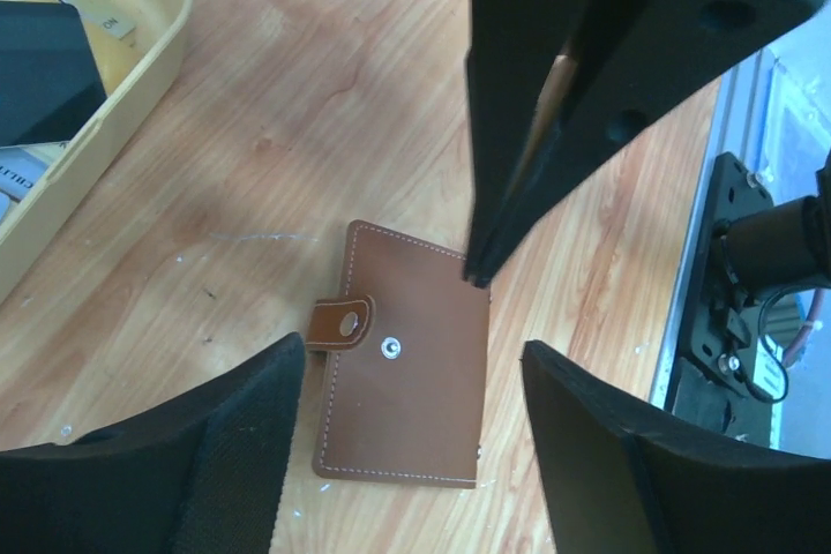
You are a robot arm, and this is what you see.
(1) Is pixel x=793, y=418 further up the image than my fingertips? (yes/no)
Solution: no
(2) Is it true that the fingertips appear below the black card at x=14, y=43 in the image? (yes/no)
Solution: yes
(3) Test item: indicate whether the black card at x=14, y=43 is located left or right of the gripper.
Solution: left
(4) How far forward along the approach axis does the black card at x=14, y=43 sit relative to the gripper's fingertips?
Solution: 8.6 cm
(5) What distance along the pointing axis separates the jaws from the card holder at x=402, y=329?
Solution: 3.8 cm
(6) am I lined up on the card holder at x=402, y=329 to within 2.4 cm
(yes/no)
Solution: no
